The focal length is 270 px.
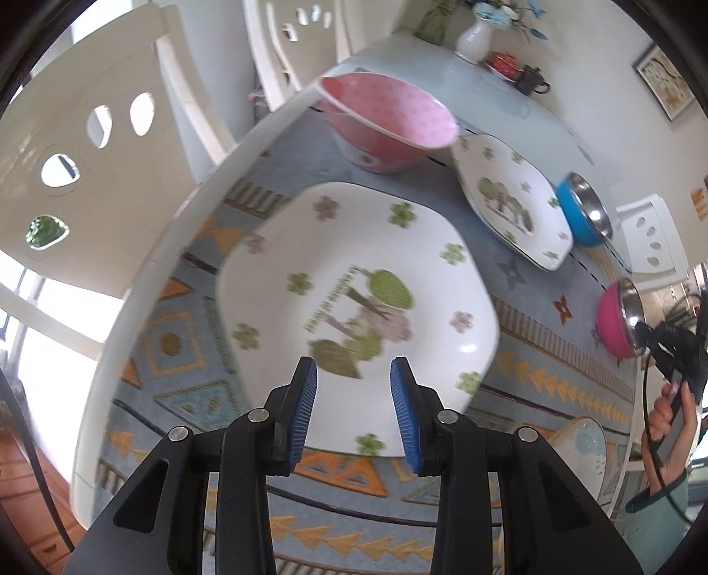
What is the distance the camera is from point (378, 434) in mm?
176

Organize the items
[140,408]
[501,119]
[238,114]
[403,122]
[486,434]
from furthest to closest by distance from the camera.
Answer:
[238,114] > [501,119] > [403,122] > [140,408] > [486,434]

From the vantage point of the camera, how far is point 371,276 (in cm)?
21.4

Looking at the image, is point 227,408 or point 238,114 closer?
point 227,408

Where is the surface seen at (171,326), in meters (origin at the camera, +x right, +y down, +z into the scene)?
(-0.131, 0.022, 0.167)

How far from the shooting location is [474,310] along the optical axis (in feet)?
0.653

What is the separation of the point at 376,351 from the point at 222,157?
37.6 cm

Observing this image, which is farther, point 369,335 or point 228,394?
point 369,335

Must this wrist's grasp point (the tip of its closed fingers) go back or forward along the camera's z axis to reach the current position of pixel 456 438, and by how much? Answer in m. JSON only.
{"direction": "back", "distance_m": 0.066}

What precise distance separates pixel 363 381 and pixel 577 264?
363mm

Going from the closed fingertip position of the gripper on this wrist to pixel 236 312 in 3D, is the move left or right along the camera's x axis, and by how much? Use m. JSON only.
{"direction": "left", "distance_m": 0.078}

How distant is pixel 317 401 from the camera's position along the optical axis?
0.576ft

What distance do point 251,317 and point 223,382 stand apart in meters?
0.050

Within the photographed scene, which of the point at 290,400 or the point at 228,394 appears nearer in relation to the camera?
the point at 290,400

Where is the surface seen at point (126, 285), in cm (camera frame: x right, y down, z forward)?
(-29.5, -1.4, 26.7)

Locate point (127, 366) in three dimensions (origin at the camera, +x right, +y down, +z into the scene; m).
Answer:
(-0.168, 0.053, 0.147)

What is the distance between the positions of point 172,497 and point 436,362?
19.2 centimetres

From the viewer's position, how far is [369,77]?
235mm

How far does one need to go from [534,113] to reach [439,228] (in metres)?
0.697

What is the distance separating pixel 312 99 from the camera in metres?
0.277

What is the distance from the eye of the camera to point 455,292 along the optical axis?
209 millimetres

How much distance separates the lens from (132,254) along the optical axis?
266mm

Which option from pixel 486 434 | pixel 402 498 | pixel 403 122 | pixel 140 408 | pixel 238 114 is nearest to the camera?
pixel 486 434

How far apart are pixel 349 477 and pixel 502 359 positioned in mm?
167

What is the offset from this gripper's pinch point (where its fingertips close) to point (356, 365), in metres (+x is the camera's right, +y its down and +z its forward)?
(0.004, 0.015, 0.059)

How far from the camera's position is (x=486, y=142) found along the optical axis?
298mm

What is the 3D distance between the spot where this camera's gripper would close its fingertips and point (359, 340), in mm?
66
